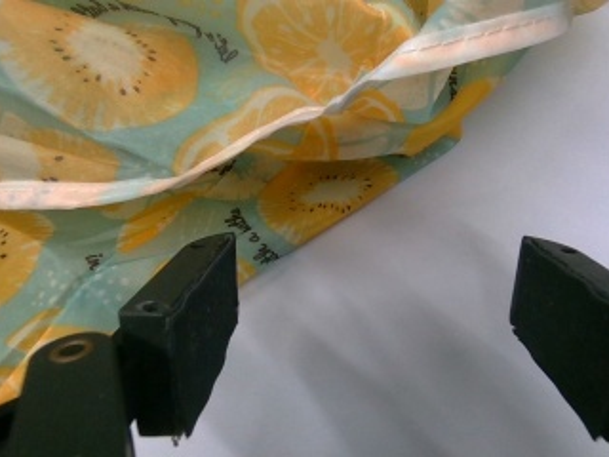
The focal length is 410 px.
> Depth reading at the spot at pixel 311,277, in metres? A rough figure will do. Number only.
0.13
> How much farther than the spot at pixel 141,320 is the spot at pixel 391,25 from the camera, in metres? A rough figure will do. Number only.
0.03
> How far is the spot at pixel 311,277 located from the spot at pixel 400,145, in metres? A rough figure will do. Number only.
0.05
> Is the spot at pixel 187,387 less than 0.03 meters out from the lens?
No
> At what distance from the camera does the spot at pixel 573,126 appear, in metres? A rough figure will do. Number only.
0.15
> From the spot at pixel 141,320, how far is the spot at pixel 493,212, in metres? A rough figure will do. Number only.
0.11
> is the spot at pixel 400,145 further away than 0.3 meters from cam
No
